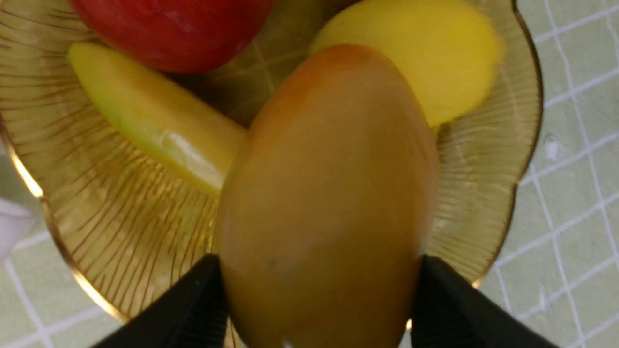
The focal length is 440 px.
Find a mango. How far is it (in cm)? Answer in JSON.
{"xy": [333, 193], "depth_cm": 9.6}
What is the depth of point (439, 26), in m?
0.191
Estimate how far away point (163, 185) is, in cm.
20.7
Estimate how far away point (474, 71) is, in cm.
20.0
